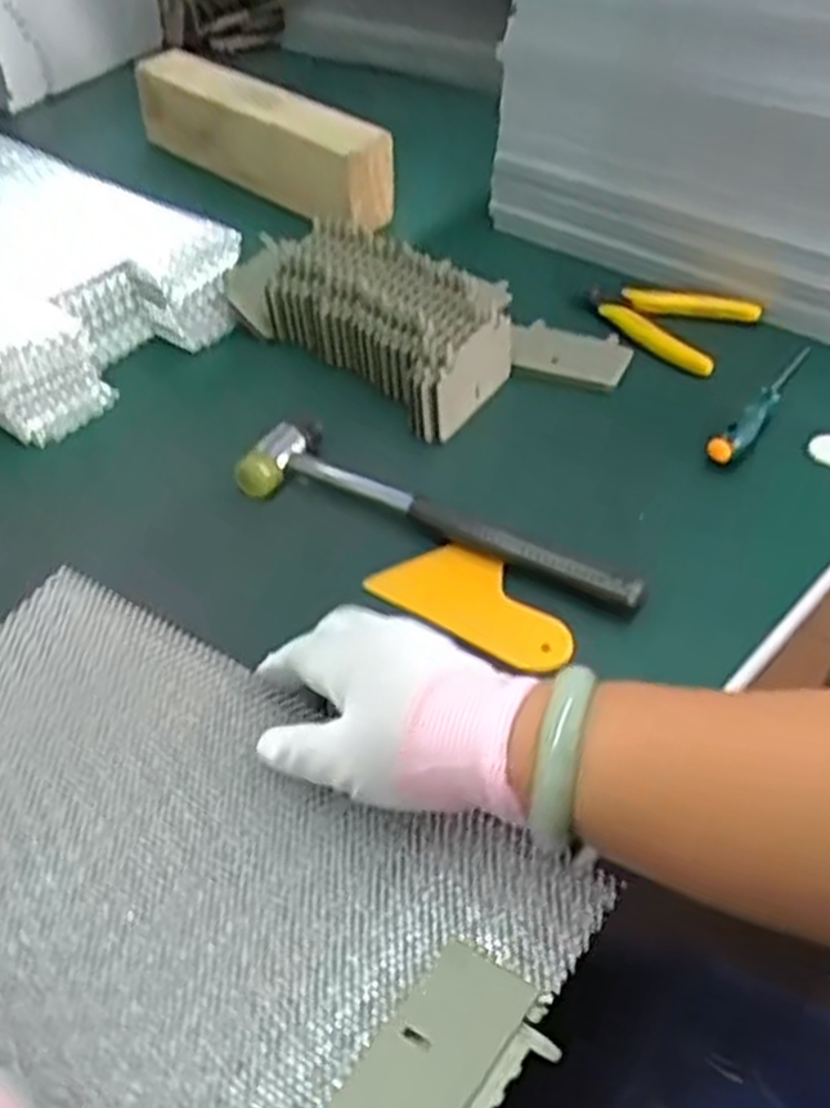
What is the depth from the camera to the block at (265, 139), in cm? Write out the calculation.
Opposite edges: (136, 90), (395, 191)
Real span parallel to the image plane ≈ 22.6 cm
Apparent span = √((395 - 136)² + (191 - 90)²) = 278 px
Focal length ≈ 1010 px
Depth = focal length × real span / apparent span = 1010 × 22.6 / 278 = 82.1 cm
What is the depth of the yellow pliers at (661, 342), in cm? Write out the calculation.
Opposite edges: (588, 299), (760, 321)
Real span parallel to the image plane ≈ 11.3 cm
Apparent span = √((760 - 588)² + (321 - 299)²) = 173 px
Depth = focal length × real span / apparent span = 1010 × 11.3 / 173 = 66.0 cm
